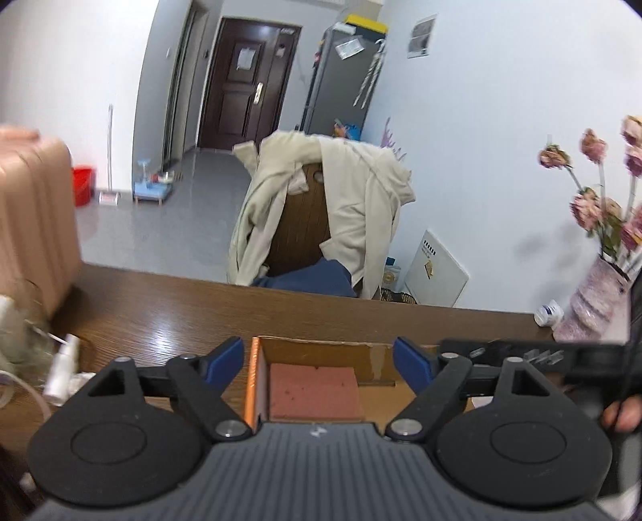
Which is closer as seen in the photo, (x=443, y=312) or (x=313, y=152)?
(x=443, y=312)

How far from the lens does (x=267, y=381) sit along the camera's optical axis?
1.015 ft

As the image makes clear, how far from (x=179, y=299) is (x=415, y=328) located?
38.9cm

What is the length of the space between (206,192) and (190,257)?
3.792ft

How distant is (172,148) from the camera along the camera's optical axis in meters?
3.210

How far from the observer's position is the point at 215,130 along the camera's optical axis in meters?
3.874

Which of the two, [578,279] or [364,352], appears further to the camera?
[578,279]

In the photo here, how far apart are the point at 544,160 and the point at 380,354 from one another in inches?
22.70

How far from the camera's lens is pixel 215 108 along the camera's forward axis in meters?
3.713

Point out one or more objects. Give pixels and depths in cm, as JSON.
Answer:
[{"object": "cream jacket", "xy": [361, 208], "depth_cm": 94.8}, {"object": "bench", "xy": [168, 316], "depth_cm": 38.0}]

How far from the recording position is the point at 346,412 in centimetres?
29.1

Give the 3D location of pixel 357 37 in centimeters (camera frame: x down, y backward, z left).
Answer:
(-205.9, -208.6, -33.3)

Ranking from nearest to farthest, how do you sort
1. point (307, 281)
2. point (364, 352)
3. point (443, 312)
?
point (364, 352) < point (443, 312) < point (307, 281)

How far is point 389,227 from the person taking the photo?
0.973m

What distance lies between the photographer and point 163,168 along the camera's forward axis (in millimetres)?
2959

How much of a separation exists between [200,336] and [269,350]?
113 mm

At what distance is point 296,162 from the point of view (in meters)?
0.880

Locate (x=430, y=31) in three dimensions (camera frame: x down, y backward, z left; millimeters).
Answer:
(-1529, -1388, -710)
